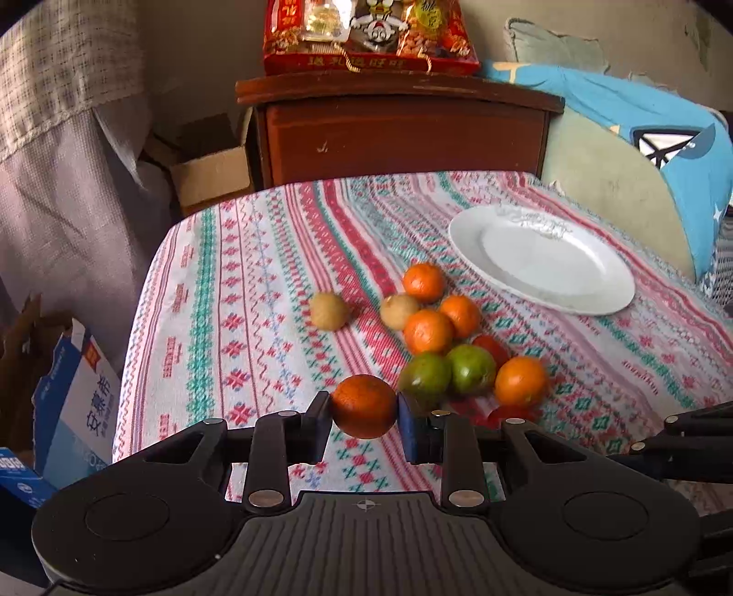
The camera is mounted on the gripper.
Depth estimate for point (107, 252), please.
37.8 centimetres
Is point (553, 171) less than 22 centimetres away from where the picture was taken?
nope
Does point (175, 82) lie farther from the camera than point (307, 431)?
yep
Tell me how far it is between point (107, 252) and point (553, 171).
72.0 centimetres
Check if point (423, 390) is closer to camera than point (272, 323).
yep
What's the range from the camera to point (198, 432)?
8.5 centimetres
